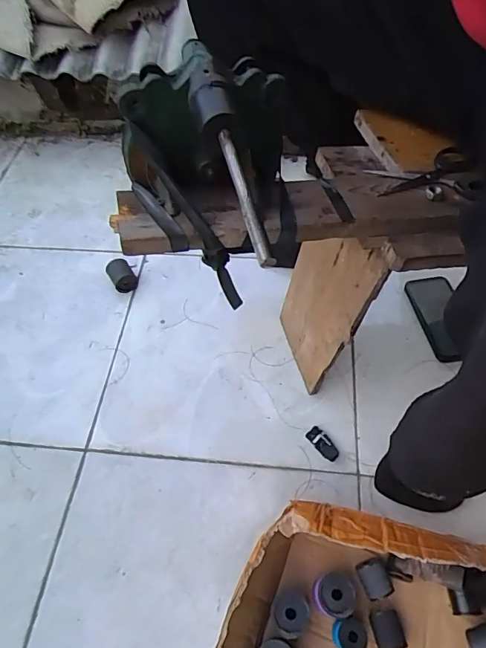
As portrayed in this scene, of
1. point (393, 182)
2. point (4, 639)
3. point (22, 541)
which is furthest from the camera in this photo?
point (22, 541)

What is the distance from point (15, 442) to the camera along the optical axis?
66.1cm

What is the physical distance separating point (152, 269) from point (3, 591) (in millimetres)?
556

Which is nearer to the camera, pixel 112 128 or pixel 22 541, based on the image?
pixel 22 541

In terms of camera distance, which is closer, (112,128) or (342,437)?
(342,437)

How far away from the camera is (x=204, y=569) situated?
21.75 inches

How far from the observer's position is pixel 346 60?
0.482m

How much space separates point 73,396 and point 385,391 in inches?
19.59

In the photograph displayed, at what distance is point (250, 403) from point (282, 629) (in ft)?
0.969

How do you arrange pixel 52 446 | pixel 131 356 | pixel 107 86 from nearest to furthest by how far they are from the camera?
1. pixel 52 446
2. pixel 131 356
3. pixel 107 86

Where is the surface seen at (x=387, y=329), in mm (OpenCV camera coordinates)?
(247, 10, 742)

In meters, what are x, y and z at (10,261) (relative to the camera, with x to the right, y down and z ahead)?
(-0.475, -0.128, 0.883)

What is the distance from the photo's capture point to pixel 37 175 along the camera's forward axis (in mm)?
1044

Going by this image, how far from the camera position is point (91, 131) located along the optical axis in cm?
112.0

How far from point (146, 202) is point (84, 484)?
436 mm

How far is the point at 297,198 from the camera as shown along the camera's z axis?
416mm

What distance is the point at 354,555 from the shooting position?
1.841 feet

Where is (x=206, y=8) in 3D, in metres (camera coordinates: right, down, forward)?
(-0.044, -0.380, 0.523)

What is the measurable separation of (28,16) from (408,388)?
1.068 m

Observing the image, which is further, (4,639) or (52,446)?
(52,446)

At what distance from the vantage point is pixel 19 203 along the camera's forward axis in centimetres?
99.0

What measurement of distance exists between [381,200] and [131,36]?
2.673 feet

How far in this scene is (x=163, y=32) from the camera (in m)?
0.959
